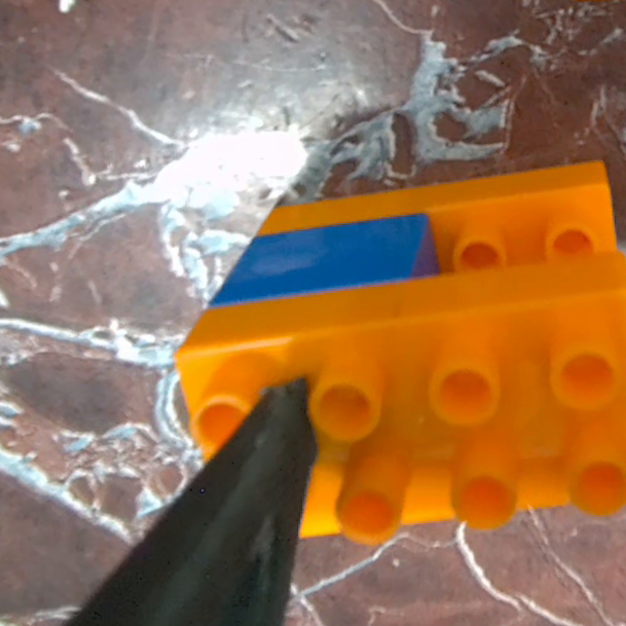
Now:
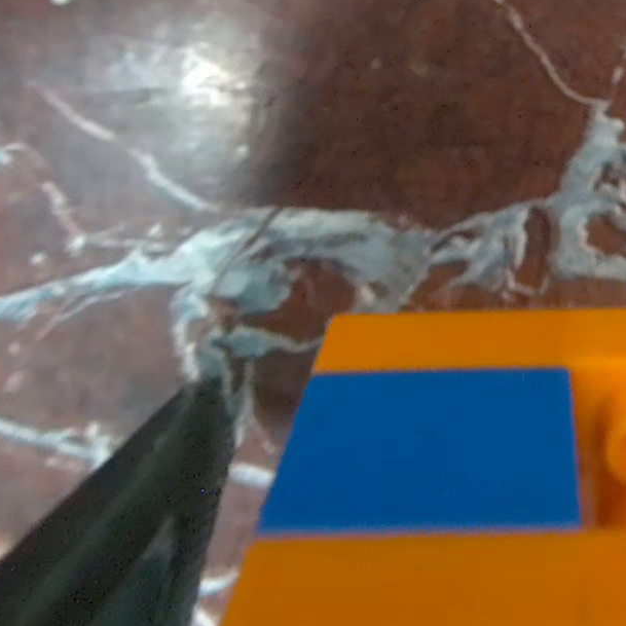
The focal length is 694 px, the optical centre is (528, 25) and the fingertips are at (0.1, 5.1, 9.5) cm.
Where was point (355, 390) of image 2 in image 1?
[280, 239]
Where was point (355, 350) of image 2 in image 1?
[281, 221]
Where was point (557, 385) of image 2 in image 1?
[417, 223]
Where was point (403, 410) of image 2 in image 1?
[306, 246]
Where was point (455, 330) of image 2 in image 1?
[351, 204]
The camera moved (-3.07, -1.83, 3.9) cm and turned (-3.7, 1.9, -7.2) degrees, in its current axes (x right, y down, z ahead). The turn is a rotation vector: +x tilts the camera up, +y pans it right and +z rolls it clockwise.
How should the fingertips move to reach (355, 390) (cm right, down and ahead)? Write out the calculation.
Match in image 1: (280, 239)
Lens distortion: small
With the camera's turn undone = (280, 239) rotated by (3.7, -1.9, 7.2) degrees = (236, 160)
Parallax in y = 160 - 390 = -230 px
Pixels from centre = 160 - 25 = 135 px
Depth = (focal length * move down - pixels from centre * move ahead) / parallax = (694 * (-1.83) - 135 * 3.9) / (-230) = (-1270.02 - 526.5) / (-230) = -1796.52 / (-230) = 7.8 cm
Right of the camera ~ -2.0 cm
Down from the camera ~ 3.8 cm
From the fingertips = (right, down, depth) - fingertips = (-2.0, 3.8, 7.8) - (0.1, 5.1, 9.5) = (-2.1, -1.3, -1.7) cm
Between the fingers? no
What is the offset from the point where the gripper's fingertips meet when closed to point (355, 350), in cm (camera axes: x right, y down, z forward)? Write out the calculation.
Match in image 1: (281, 221)
Lens distortion: small
With the camera's turn undone = (281, 221) rotated by (3.7, -1.9, 7.2) degrees = (239, 142)
Parallax in y = 142 - 350 = -208 px
Pixels from centre = 142 - 25 = 117 px
Depth = (focal length * move down - pixels from centre * move ahead) / parallax = (694 * (-1.83) - 117 * 3.9) / (-208) = (-1270.02 - 456.3) / (-208) = -1726.32 / (-208) = 8.3 cm
Right of the camera ~ -2.1 cm
Down from the camera ~ 3.6 cm
From the fingertips = (right, down, depth) - fingertips = (-2.1, 3.6, 8.3) - (0.1, 5.1, 9.5) = (-2.2, -1.5, -1.2) cm
Between the fingers? no
